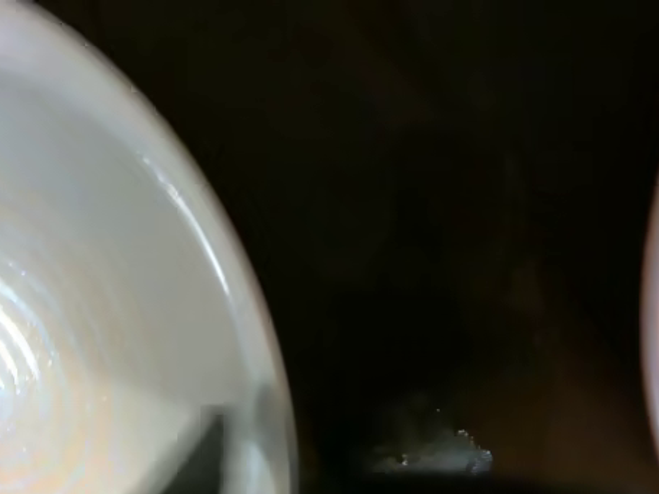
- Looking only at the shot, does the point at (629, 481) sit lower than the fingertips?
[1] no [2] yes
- 2
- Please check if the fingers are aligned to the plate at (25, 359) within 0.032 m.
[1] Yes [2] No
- 2
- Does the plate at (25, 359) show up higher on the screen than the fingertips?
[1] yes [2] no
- 1
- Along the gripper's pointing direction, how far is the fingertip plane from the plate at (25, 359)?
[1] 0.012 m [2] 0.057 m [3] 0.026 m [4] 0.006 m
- 3
